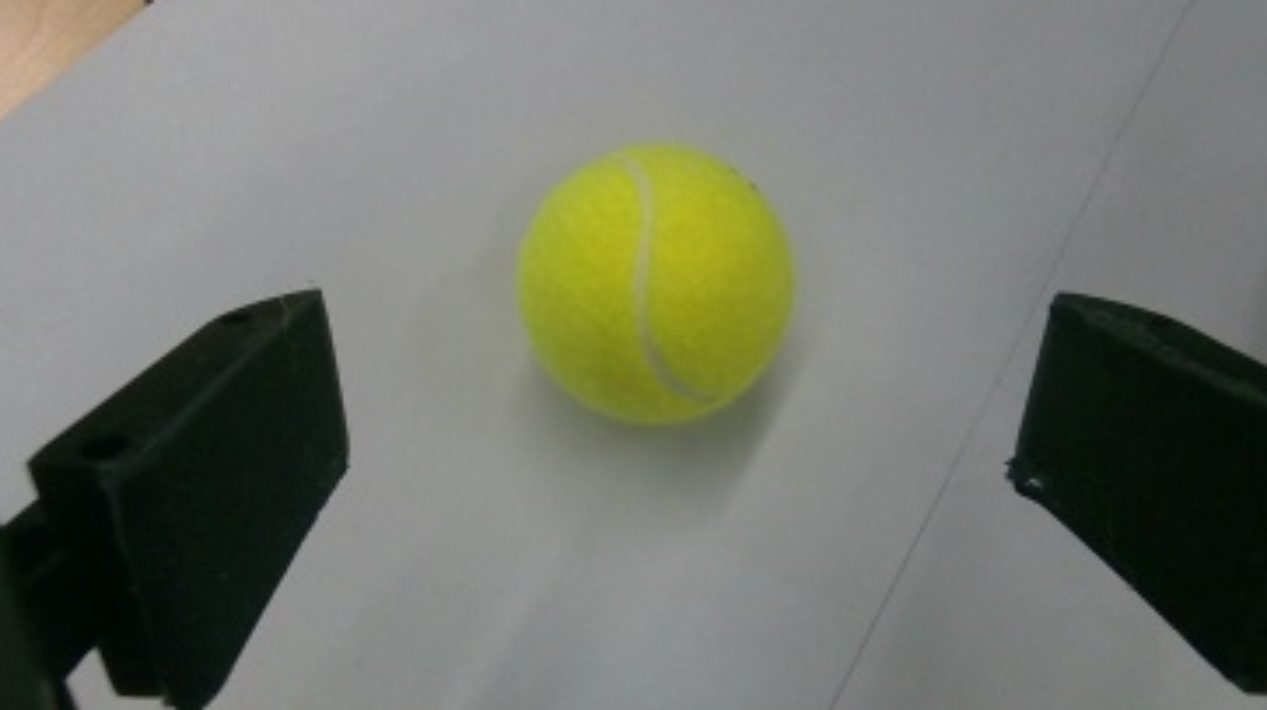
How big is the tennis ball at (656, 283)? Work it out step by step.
Physical span ≈ 6.1 cm
Endpoints: (656, 145), (656, 421)
Span in pixels = 421 - 145 = 276 px
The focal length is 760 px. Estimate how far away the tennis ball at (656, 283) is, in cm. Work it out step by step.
Depth = focal length · physical span / span in pixels = 760 · 6.1 / 276 = 16.8 cm
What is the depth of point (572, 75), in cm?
25.4
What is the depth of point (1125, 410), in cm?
7.9
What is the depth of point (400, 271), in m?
0.222
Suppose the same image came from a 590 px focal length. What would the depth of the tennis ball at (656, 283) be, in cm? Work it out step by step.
Depth = focal length · physical span / span in pixels = 590 · 6.1 / 276 = 13.0 cm
